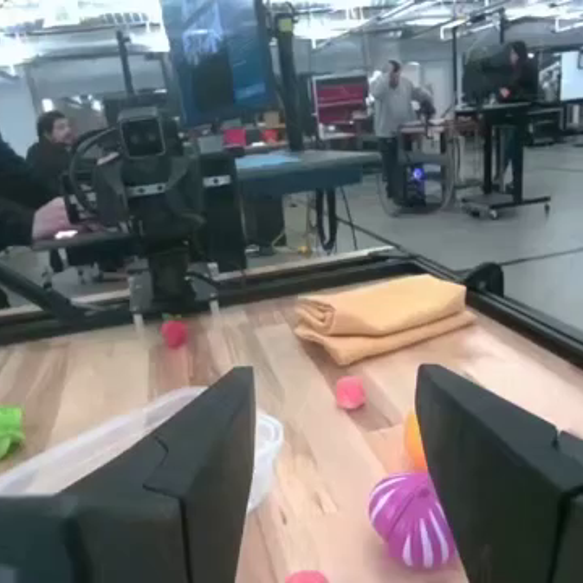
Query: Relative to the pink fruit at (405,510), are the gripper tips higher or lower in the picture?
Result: higher
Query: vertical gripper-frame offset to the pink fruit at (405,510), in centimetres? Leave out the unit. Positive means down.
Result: +15.9
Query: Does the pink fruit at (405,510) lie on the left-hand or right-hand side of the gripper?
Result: right
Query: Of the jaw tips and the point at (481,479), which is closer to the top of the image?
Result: the jaw tips
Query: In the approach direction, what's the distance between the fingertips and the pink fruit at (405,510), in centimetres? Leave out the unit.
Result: 13.5
